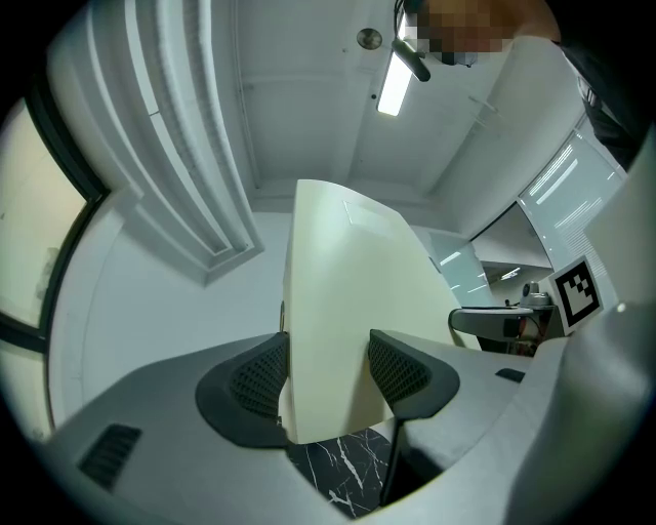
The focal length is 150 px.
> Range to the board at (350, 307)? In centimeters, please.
11.4 centimeters
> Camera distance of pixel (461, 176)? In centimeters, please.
179.6 centimeters
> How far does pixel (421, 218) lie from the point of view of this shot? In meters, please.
2.243 meters
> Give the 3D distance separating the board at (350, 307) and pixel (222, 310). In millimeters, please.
1509 millimeters
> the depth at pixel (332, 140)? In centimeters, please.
180.3 centimeters
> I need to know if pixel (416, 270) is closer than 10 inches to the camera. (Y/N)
Y
